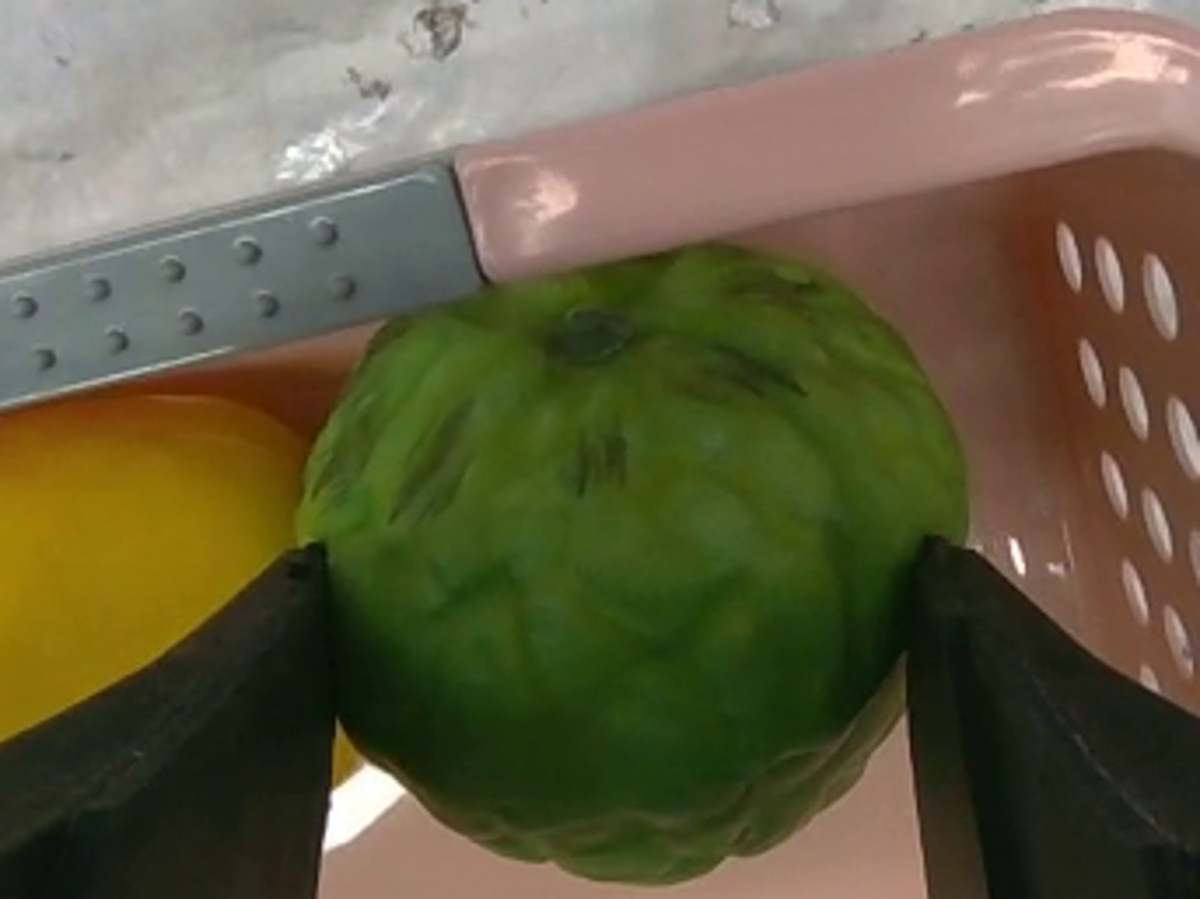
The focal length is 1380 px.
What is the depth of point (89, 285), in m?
0.107
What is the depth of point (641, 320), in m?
0.137
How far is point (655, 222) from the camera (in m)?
0.105
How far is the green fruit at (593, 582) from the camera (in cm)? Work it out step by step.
Real size ≈ 6.3 cm
Edge pixels: (339, 642), (962, 495)
Apparent size = √((962 − 339)² + (642 − 495)²) = 640 px
Depth = focal length × real size ÷ apparent size = 1380 × 6.3 ÷ 640 = 13.6 cm
